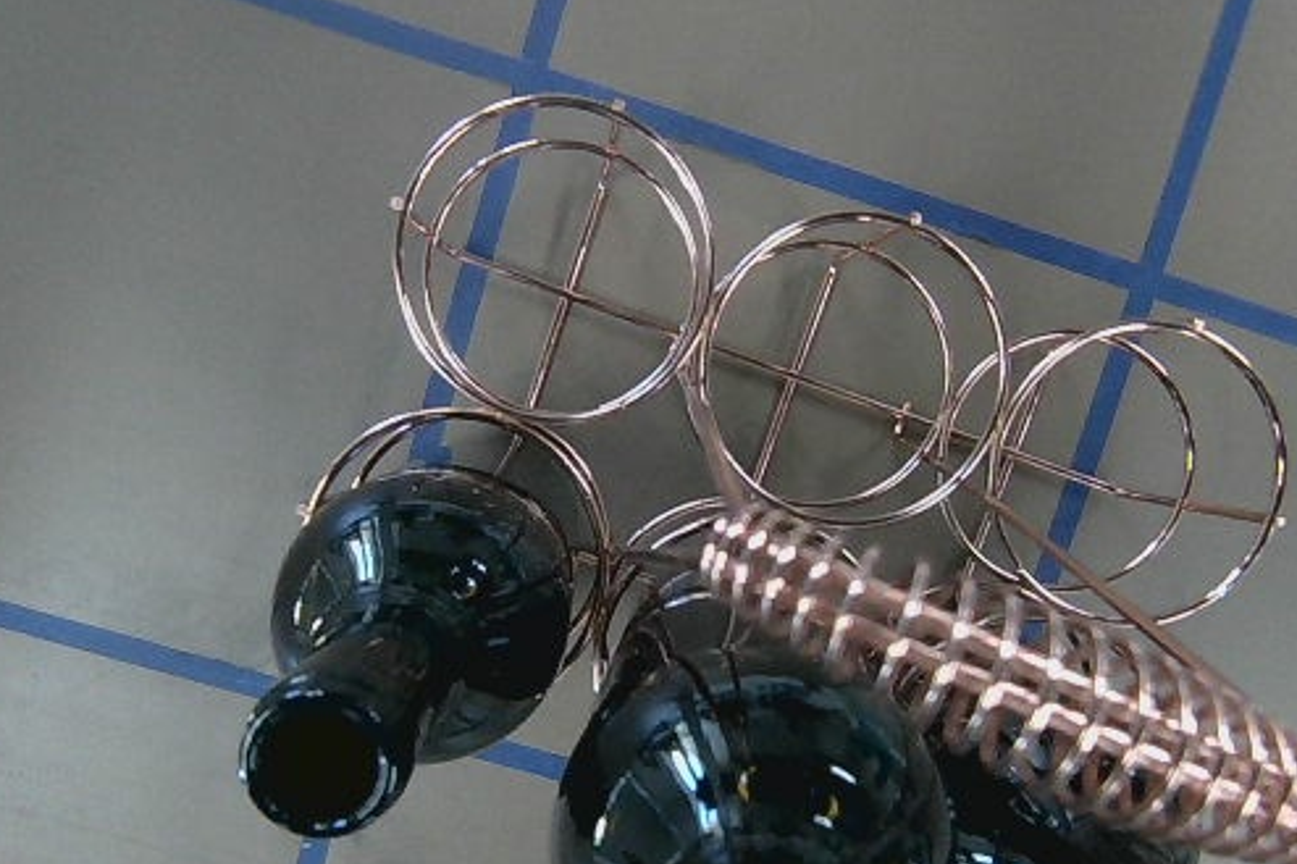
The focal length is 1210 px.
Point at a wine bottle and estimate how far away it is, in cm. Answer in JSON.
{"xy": [424, 592], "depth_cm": 26.6}
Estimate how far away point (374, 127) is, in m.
0.43
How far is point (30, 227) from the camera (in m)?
0.43
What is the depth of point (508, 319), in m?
0.44
